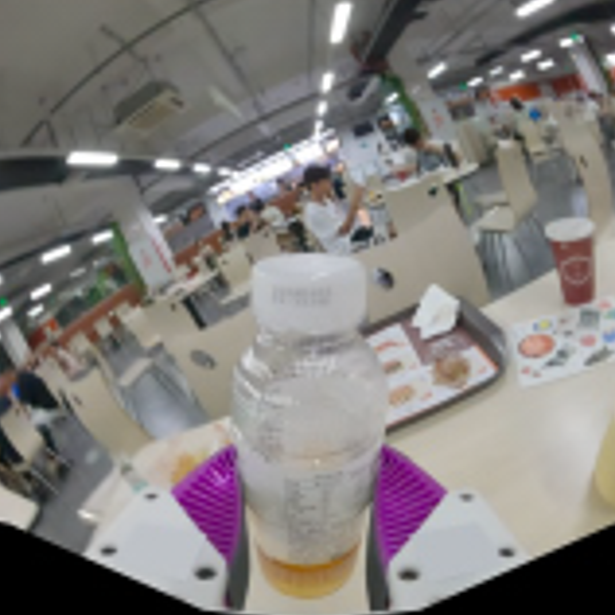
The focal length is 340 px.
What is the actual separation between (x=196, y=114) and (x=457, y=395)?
257.04 inches

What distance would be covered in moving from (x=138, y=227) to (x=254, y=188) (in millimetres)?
2803

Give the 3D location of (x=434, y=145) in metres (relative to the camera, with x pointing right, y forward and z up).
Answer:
(1.077, 2.540, 1.391)

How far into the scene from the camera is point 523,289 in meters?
0.540

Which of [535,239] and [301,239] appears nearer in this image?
[535,239]

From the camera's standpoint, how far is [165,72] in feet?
11.586

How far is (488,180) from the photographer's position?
4.673 m

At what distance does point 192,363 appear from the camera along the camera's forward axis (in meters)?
0.880

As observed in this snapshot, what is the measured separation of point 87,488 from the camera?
2.034 metres

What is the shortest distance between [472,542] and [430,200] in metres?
1.820

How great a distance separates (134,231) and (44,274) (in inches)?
99.51

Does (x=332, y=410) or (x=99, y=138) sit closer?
(x=332, y=410)

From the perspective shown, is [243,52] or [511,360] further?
[243,52]

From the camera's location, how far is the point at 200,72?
3998 mm

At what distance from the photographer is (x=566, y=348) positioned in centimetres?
36.3

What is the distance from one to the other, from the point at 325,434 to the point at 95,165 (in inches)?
213.61

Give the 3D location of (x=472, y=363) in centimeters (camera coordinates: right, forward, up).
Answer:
(23.6, 44.2, -8.0)

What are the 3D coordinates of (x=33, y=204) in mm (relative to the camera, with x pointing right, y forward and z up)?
(-4867, 4274, 1856)

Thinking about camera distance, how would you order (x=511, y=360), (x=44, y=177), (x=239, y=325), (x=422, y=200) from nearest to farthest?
(x=511, y=360) < (x=239, y=325) < (x=422, y=200) < (x=44, y=177)

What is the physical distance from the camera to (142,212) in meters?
6.576

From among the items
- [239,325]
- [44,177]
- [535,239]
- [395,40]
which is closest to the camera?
[239,325]

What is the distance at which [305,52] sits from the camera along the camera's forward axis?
4.776 meters

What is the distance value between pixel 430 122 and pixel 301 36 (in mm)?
3174
